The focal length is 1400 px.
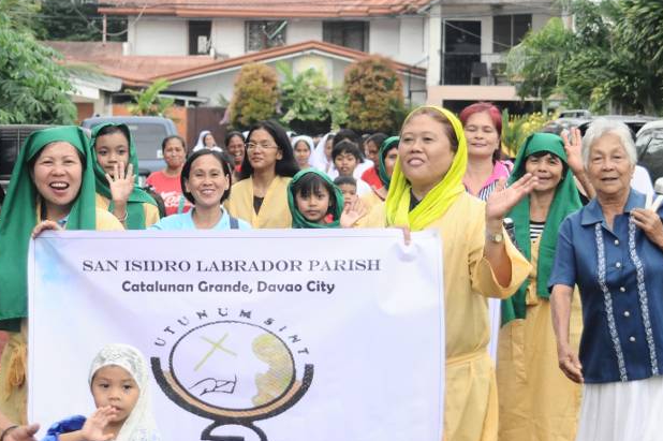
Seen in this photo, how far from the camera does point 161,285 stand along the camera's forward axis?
4.93m

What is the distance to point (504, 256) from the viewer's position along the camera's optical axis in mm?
4997

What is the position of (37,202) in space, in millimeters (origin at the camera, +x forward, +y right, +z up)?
(5292, -1114, 69)

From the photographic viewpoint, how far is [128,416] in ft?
13.6

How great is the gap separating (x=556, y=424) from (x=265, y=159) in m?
2.58

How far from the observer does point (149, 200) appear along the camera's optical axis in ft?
27.4

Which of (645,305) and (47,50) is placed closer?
(645,305)

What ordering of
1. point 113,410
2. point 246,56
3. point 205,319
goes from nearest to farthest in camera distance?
point 113,410 → point 205,319 → point 246,56

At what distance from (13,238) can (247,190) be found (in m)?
3.33

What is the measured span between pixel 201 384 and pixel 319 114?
3313 centimetres

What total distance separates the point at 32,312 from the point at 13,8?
25.7 m

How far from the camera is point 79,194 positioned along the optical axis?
5287 mm

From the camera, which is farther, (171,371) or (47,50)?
(47,50)

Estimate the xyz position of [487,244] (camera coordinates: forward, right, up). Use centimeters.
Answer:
(502, 56, -8)

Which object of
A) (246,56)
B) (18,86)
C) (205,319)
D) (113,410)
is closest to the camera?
(113,410)

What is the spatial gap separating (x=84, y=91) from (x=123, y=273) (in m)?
35.2

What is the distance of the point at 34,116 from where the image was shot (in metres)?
20.6

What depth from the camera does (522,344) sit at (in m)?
6.74

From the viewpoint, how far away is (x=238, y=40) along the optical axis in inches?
1941

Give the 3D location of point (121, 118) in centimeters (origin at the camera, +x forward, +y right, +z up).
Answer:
(2038, -305, 148)

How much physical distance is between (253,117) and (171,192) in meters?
25.7

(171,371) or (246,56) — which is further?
(246,56)

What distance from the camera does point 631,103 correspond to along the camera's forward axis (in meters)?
23.2
